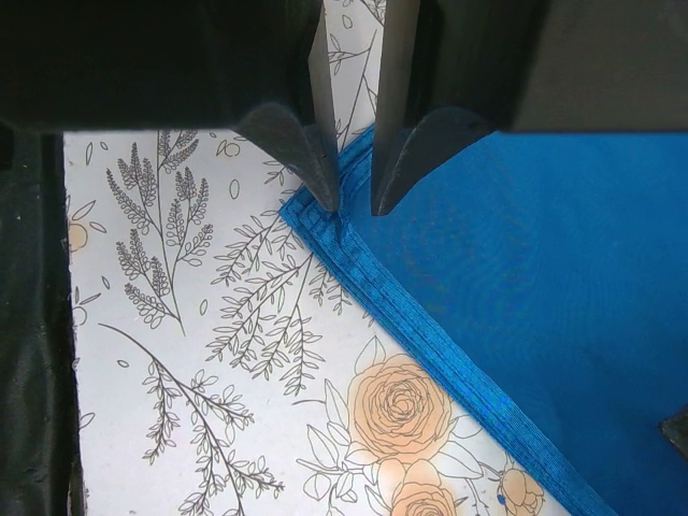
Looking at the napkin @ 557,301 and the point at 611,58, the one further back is the napkin @ 557,301.
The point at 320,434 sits 15.5 cm from the camera.
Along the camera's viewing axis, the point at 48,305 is 15.1 cm out.
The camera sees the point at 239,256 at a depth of 16.2 cm.
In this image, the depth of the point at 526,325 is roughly 17.1 cm.
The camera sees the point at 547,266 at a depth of 17.7 cm.
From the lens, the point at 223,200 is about 16.5 cm away.
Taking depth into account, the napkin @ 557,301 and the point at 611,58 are 16.3 cm apart.
